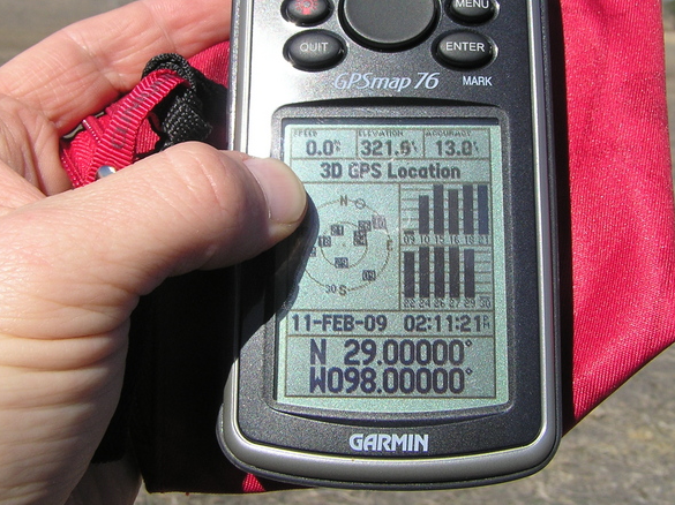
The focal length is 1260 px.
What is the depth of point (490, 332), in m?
0.256
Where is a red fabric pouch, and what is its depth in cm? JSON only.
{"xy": [589, 187], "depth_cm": 27.3}
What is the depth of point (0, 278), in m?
0.225
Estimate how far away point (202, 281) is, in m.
0.264
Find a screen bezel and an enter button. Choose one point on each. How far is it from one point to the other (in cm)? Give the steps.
Screen bezel: pixel (518, 315), depth ≈ 25.5 cm
Enter button: pixel (464, 50), depth ≈ 26.3 cm
Difference in the image plane ≈ 5.5 cm
Depth difference = 26.3 - 25.5 = 0.8 cm
Distance = √(difference in the image plane² + depth difference²) = √(5.5² + 0.8²) = 5.6 cm
